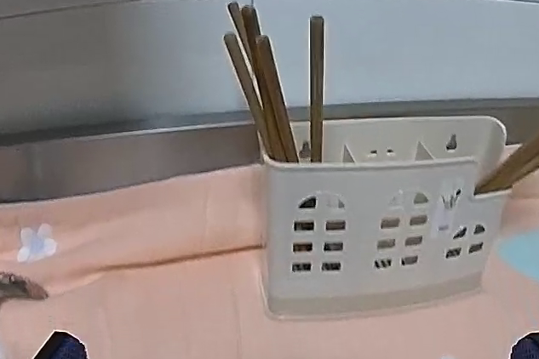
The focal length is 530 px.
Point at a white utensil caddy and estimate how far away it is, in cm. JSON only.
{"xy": [380, 225], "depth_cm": 37.1}
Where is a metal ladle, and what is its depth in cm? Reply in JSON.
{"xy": [11, 287], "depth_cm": 37.9}
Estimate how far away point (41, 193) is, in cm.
43.4
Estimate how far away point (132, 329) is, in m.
0.387
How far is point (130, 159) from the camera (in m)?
0.439
